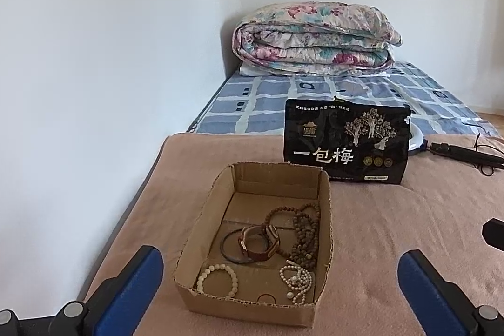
The glossy black pouch at x=347, y=149 less wide than 7 cm?
[A] Yes
[B] No
B
Along whichever side is longest, how long is the glossy black pouch at x=347, y=149?
[A] 24 cm
[B] 38 cm
[C] 15 cm
A
Of the two, the cardboard box at x=202, y=242 and the glossy black pouch at x=347, y=149, which one is farther back?
[A] the glossy black pouch
[B] the cardboard box
A
Tell me the distance from the viewpoint to the checked blue sheet at x=323, y=93.
[A] 100 cm
[B] 46 cm
A
